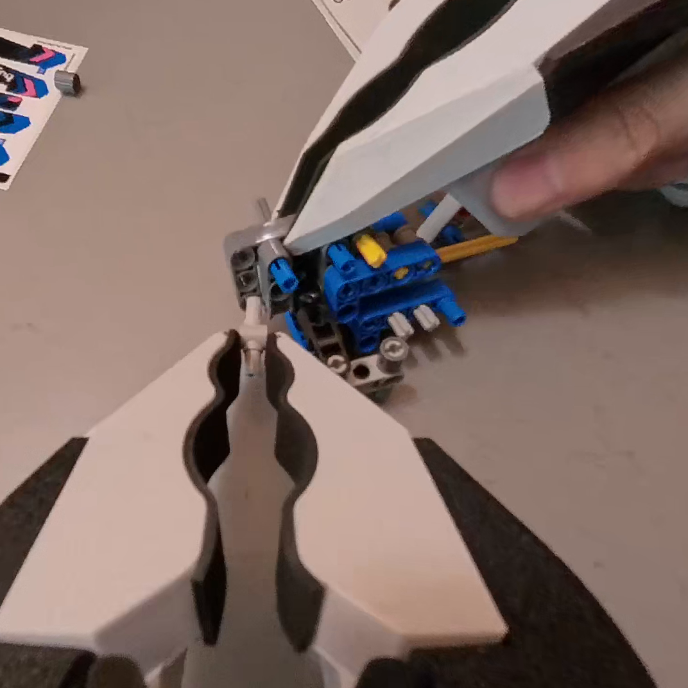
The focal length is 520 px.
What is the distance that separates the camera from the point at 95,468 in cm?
8.1

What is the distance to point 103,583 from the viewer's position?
62mm

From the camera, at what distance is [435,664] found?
0.061 metres

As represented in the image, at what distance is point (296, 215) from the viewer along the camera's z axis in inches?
5.50

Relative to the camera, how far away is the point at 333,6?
24.2 centimetres

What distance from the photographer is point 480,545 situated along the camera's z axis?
0.078 meters

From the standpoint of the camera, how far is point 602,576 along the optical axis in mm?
154

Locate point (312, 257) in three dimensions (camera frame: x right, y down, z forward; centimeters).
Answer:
(-1.1, -2.3, 14.9)

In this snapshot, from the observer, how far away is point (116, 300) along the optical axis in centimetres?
17.0

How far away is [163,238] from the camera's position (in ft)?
0.601
